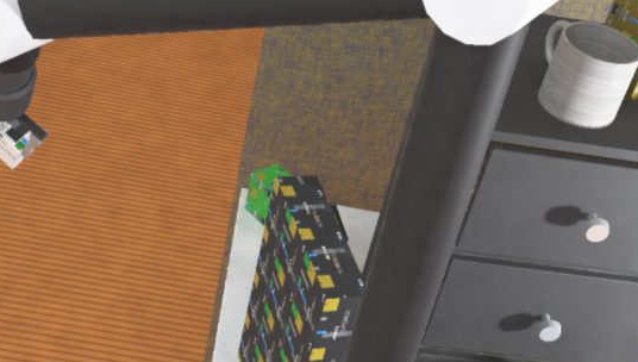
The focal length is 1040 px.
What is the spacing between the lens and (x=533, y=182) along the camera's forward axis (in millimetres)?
1103

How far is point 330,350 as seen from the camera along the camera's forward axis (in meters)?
1.126

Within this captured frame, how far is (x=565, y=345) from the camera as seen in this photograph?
1.258 metres

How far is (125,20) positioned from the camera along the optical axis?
33.68 inches

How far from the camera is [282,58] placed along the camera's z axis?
5.854 feet

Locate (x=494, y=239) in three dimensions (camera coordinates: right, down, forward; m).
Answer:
(0.194, 0.065, 1.150)

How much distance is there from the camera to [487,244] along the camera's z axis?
1.154m

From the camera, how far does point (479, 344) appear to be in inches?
49.28

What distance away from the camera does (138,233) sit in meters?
2.764

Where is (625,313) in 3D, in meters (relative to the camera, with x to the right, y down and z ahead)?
(0.361, 0.156, 1.227)

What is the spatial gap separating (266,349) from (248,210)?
408 mm
